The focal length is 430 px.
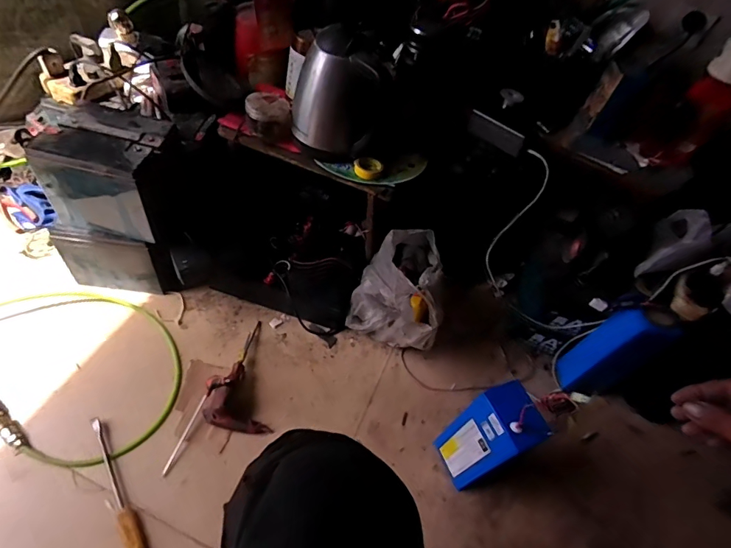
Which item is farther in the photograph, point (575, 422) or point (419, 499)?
point (575, 422)

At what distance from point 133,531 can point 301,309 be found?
1.516 ft

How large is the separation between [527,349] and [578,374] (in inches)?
4.84

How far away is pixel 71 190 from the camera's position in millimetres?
747

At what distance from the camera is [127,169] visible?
699 mm

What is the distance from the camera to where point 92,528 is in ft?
2.225

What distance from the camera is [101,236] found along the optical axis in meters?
0.824

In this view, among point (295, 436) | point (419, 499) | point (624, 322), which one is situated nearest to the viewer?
point (295, 436)

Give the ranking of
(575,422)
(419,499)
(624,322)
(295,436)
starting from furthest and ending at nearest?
(575,422)
(624,322)
(419,499)
(295,436)

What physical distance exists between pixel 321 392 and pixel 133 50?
808 millimetres

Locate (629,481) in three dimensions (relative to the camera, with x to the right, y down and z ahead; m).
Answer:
(0.604, 0.474, 0.984)

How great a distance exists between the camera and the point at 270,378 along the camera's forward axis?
88.6cm

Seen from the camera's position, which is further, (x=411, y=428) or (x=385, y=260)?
(x=411, y=428)

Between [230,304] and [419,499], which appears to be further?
[230,304]

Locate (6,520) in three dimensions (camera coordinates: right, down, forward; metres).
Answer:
(-0.553, 0.379, 0.662)

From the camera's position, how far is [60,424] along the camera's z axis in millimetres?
764

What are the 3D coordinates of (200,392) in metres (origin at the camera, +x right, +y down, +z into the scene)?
(-0.319, 0.229, 0.833)

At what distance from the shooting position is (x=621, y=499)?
97.6 cm

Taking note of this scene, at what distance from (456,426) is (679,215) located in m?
0.610

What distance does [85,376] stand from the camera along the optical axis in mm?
819

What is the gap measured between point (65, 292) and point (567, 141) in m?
1.146

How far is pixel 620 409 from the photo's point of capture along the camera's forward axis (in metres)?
1.005

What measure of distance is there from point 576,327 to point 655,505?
0.467 metres
